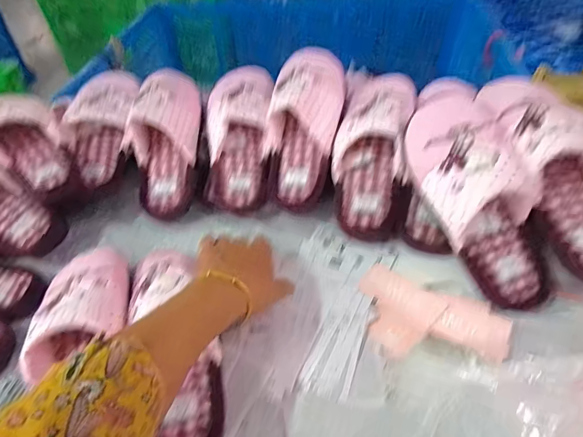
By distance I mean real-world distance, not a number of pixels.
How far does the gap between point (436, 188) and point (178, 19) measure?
1268 millimetres

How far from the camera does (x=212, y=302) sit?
0.36 meters

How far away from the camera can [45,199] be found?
0.53 metres

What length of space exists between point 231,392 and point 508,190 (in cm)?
35.5

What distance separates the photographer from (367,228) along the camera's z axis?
53.3 centimetres

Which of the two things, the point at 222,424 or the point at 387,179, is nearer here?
the point at 222,424

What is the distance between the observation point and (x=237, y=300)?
0.38 m

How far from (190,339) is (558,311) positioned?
0.39m

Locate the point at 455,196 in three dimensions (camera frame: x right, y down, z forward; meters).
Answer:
(0.178, -0.025, 0.452)

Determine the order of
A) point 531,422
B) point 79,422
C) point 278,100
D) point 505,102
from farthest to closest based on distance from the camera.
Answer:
point 278,100
point 505,102
point 531,422
point 79,422

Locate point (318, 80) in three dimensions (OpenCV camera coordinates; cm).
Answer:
(3.7, -19.6, 57.7)

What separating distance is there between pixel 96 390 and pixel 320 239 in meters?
0.35

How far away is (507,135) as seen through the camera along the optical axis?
0.48 m

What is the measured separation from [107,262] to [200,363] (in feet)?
0.55

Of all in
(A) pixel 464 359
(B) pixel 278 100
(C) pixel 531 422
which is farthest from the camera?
(B) pixel 278 100

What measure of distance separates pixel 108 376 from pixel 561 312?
454 mm

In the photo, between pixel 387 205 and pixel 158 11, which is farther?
pixel 158 11

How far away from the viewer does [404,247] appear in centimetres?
54.2

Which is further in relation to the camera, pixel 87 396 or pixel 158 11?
pixel 158 11

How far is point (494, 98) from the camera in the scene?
0.52m

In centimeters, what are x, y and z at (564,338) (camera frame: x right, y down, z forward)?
(26.8, 11.8, 41.3)

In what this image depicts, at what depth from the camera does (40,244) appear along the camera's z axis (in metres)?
0.53

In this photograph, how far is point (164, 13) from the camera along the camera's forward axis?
132.7 centimetres
